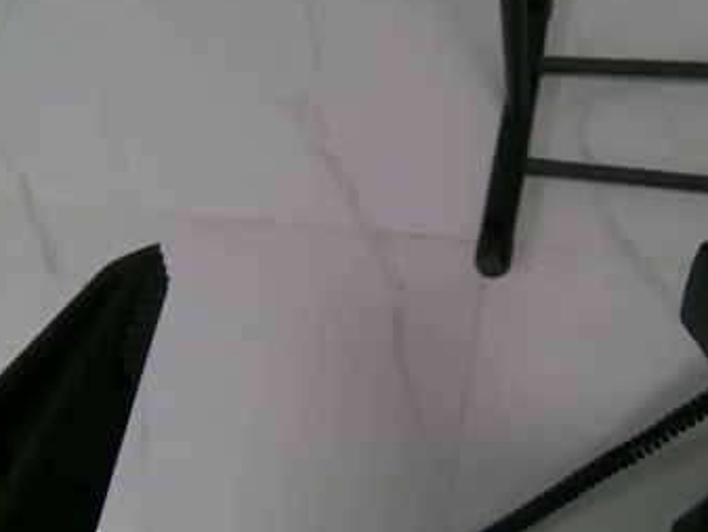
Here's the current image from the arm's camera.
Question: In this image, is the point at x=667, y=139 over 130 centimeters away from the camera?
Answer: no

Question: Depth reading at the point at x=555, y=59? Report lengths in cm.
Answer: 86

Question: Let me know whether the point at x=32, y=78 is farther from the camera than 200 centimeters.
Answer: no

